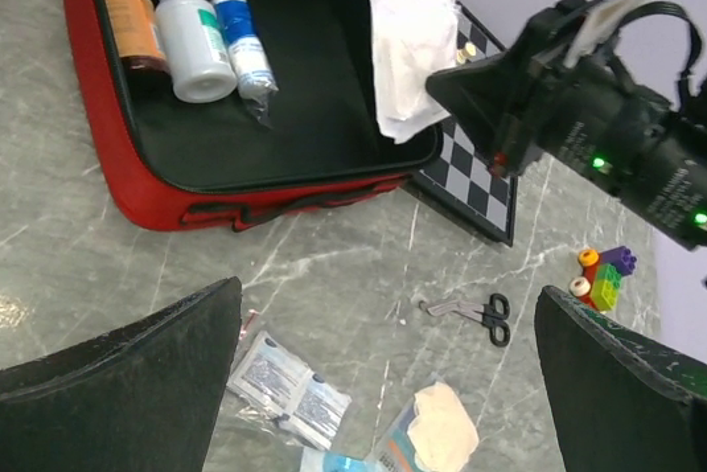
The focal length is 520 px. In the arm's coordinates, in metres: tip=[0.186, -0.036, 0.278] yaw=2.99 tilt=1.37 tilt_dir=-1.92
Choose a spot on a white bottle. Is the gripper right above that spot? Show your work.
White bottle: at (193, 44)
Where the gripper would land: (111, 377)
Error right in the image ≈ -0.013 m (measured parallel to the ground, though from here the point appears right of the landing spot)
Error up in the image ≈ 0.228 m
Image right, in the arm's axes = (cos(yaw), sin(yaw)) = (cos(2.99), sin(2.99)) = (-0.989, 0.151)
Image up, in the arm's axes = (-sin(yaw), cos(yaw)) = (-0.151, -0.989)
Move = error right × image right + error up × image up = -0.013 × (-0.989, 0.151) + 0.228 × (-0.151, -0.989) = (-0.022, -0.227) m
New position = tip + move = (0.186, -0.036) + (-0.022, -0.227) = (0.164, -0.263) m
Length of the move = √((-0.022)² + (-0.227)²) = 0.228 m
Lined up (within 0.02 m)? 0.228 ≥ 0.02, so no
